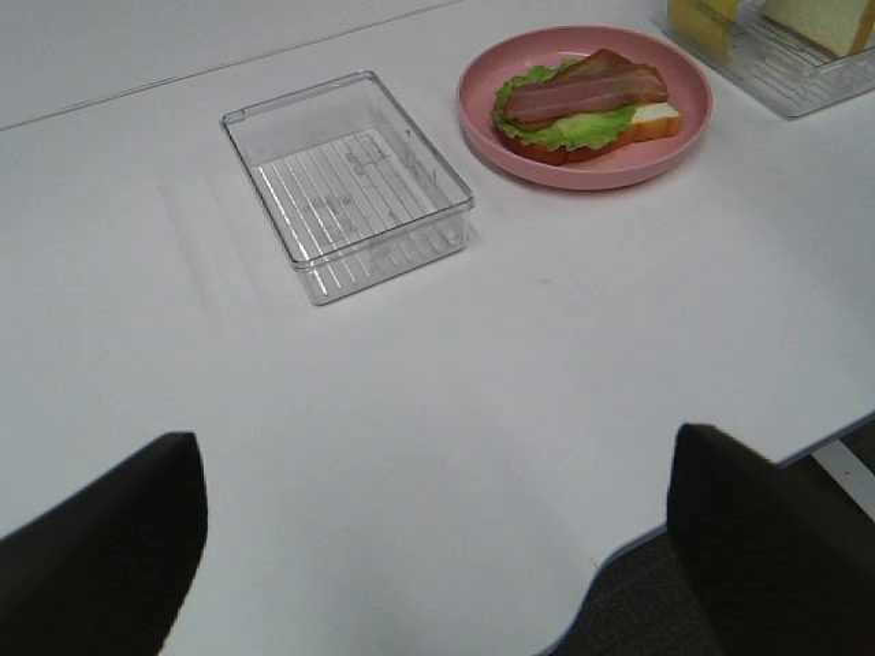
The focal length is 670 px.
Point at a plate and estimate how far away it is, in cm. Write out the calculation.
Position in the image: (636, 163)
Edge pixels: (458, 107), (711, 107)
Size in the image = 711 - 458 = 253 px
True size ≈ 20.4 cm
Distance = focal length × true size / size in the image = 670 × 20.4 / 253 = 54.0 cm
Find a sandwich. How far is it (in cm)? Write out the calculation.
Position in the image: (579, 110)
Edge pixels: (495, 129), (666, 87)
Size in the image = √((666 - 495)² + (129 - 87)²) = 176 px
True size ≈ 14.6 cm
Distance = focal length × true size / size in the image = 670 × 14.6 / 176 = 55.6 cm
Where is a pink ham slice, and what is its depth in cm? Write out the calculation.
Position in the image: (603, 82)
Edge pixels: (504, 104), (656, 70)
Size in the image = √((656 - 504)² + (104 - 70)²) = 156 px
True size ≈ 13.2 cm
Distance = focal length × true size / size in the image = 670 × 13.2 / 156 = 56.7 cm
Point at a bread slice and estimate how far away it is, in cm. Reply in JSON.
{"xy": [654, 119], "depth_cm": 54.6}
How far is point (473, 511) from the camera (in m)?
0.367
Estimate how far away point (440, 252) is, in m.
0.487
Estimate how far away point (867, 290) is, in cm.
45.4
